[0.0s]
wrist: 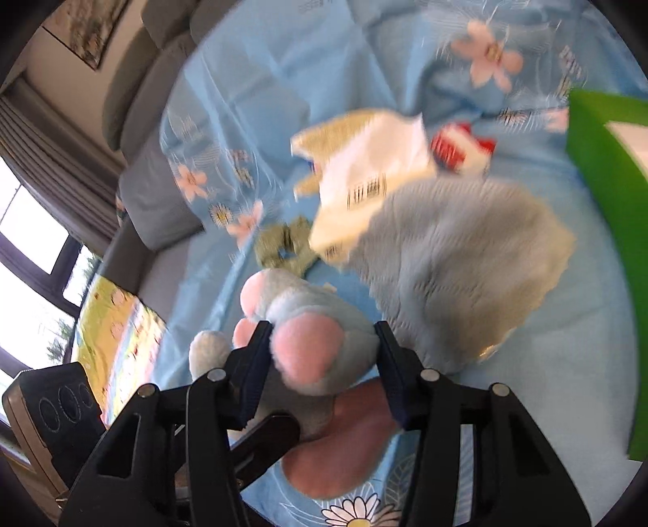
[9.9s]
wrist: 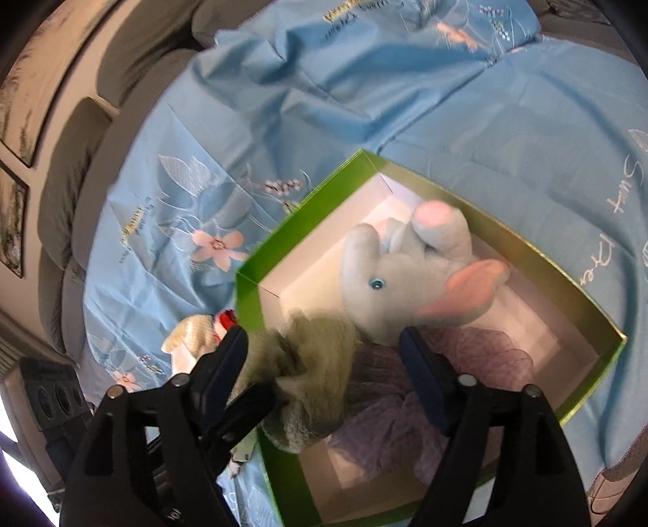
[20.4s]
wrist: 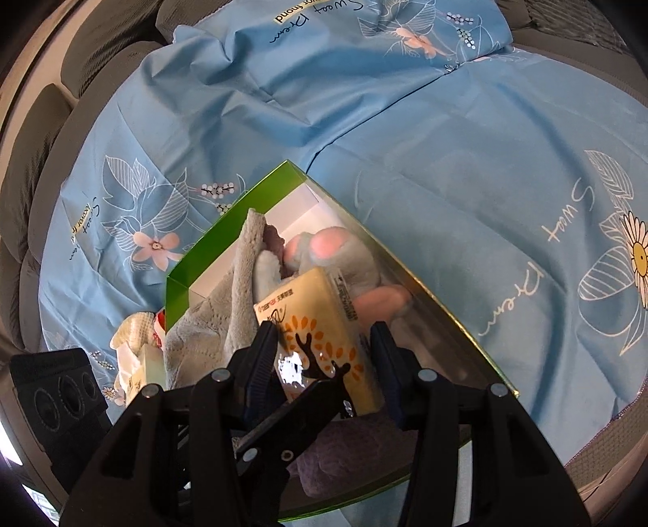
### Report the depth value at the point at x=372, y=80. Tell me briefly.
Around 30.6 centimeters.

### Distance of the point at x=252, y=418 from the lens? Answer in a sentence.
The depth is 6.9 centimeters.

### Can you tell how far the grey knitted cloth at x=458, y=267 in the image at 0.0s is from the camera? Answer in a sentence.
It's roughly 13.9 centimeters from the lens.

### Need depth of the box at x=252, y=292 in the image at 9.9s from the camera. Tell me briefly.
Close to 27.1 centimeters.

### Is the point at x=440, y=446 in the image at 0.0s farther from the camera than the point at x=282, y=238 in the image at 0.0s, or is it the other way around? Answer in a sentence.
The point at x=282, y=238 in the image at 0.0s is further away.

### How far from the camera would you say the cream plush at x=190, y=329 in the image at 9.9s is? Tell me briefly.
Estimated at 40.4 centimeters.

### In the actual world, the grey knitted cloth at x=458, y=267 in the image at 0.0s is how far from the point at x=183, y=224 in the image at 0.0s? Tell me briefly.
Straight line: 65.3 centimeters.

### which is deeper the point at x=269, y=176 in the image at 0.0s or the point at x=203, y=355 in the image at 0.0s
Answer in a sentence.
The point at x=269, y=176 in the image at 0.0s is deeper.

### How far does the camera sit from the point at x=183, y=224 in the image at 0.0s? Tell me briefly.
Depth: 58.6 centimeters.

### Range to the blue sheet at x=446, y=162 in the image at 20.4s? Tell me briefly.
Roughly 21.2 centimeters.

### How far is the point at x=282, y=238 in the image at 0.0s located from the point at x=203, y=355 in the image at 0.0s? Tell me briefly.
Just about 20.4 centimeters.

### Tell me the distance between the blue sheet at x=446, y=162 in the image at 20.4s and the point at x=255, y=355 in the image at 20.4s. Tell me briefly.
Roughly 23.5 centimeters in a straight line.

